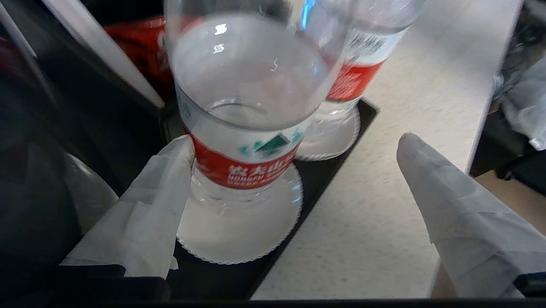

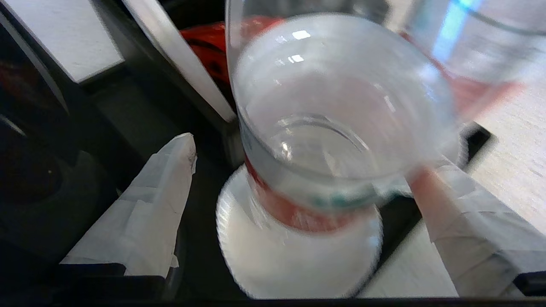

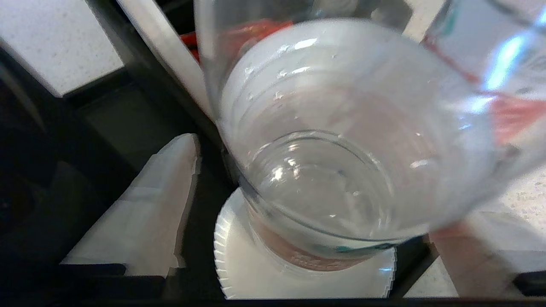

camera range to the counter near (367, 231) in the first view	22.7 centimeters.
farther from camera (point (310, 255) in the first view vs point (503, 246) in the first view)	Point (310, 255) in the first view.
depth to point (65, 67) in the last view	23.9 centimeters.
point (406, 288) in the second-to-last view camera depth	17.1 centimeters.
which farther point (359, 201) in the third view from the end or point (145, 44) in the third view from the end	Point (359, 201) in the third view from the end.
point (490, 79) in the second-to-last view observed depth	25.2 centimeters.
